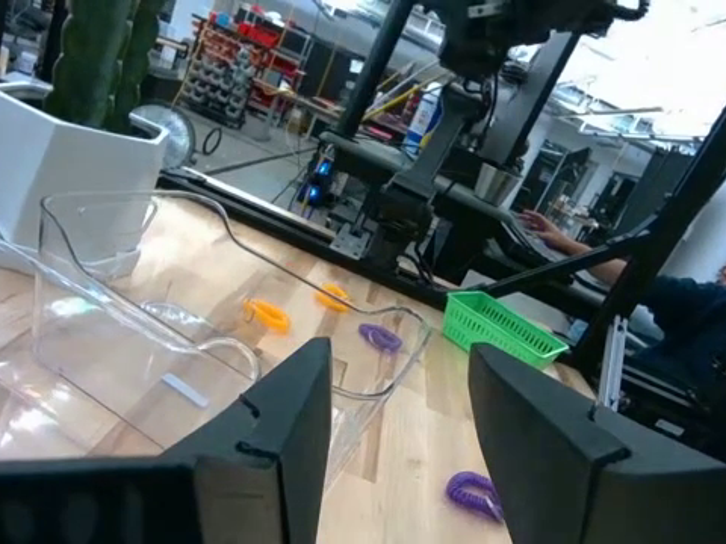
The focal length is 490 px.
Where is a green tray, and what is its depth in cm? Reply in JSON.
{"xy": [481, 319], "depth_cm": 61.8}
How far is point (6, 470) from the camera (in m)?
0.036
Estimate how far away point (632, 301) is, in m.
0.740
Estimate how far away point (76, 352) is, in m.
0.295
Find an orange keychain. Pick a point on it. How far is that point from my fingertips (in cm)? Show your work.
Where the fingertips would meet: pixel (408, 361), depth ≈ 11.0 cm
Orange keychain: pixel (262, 310), depth ≈ 45.1 cm
Ahead = object depth - fingertip depth = 45.1 - 11.0 = 34.1 cm
Right of the fingertips ≈ -10.2 cm
Down from the fingertips ≈ 1.2 cm
Distance = √(ahead² + right² + down²) = √(34.1² + (-10.2)² + 1.2²) = 35.6 cm
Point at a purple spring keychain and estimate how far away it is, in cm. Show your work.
Location: (380, 337)
Edges: (362, 325), (398, 349)
Apparent span = √((398 - 362)² + (349 - 325)²) = 43 px
True span ≈ 4.5 cm
Distance from the camera = focal length × true span / apparent span = 490 × 4.5 / 43 = 51.3 cm
